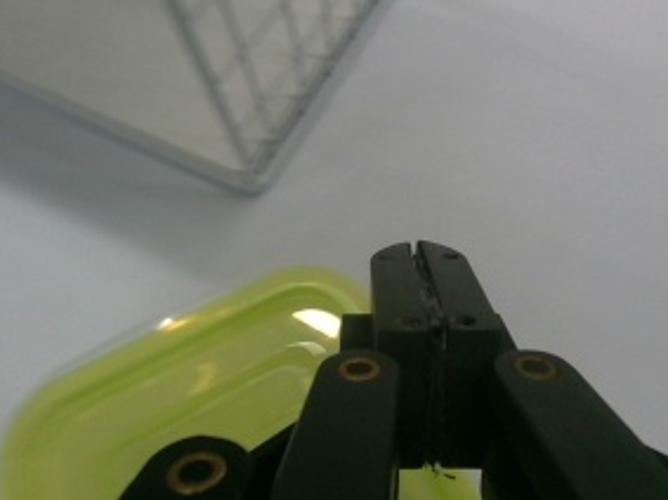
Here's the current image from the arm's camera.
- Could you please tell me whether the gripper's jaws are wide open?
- No, the jaws are closed together.
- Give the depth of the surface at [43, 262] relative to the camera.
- 8.8 inches
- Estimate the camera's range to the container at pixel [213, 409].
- 7.5 inches
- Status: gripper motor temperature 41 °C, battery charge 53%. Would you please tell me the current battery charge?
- The battery charge is 53%.
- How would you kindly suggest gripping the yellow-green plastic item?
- Gently, by its rim
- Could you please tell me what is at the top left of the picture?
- A wire mesh basket
